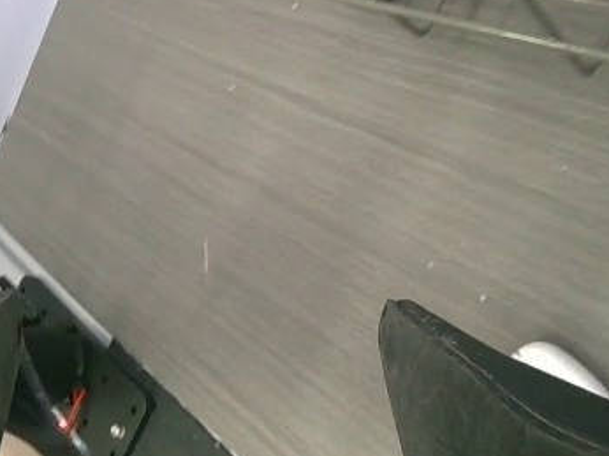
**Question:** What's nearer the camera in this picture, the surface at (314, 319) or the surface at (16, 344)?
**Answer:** The surface at (16, 344)

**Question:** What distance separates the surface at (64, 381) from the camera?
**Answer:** 51.6 cm

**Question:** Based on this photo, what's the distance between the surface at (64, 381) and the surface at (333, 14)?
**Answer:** 33.5 cm

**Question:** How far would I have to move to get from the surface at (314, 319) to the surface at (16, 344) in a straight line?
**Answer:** 30.2 cm

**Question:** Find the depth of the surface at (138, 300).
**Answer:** 52.2 cm

